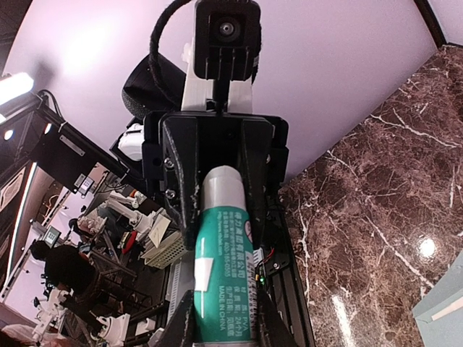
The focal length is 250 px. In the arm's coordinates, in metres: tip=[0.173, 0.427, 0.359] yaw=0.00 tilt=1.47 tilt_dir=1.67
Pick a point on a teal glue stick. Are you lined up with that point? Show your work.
Teal glue stick: at (226, 294)
Going straight down, the gripper lands at: (225, 299)
Error right in the image ≈ 0.014 m
Error up in the image ≈ -0.009 m, after correcting for the viewing angle (in raw pixels, the point is above the landing spot)
Image right, in the arm's axes = (cos(yaw), sin(yaw)) = (cos(0.00), sin(0.00)) = (1.000, 0.000)
Image up, in the arm's axes = (-sin(yaw), cos(yaw)) = (0.000, 1.000)
Move = error right × image right + error up × image up = 0.014 × (1.000, 0.000) + (-0.009) × (0.000, 1.000) = (0.014, -0.009) m
Goal = tip + move = (0.173, 0.427) + (0.014, -0.009) = (0.187, 0.418) m
Length of the move = √(0.014² + (-0.009)²) = 0.017 m
Lined up (within 0.02 m)? 0.017 < 0.02, so yes
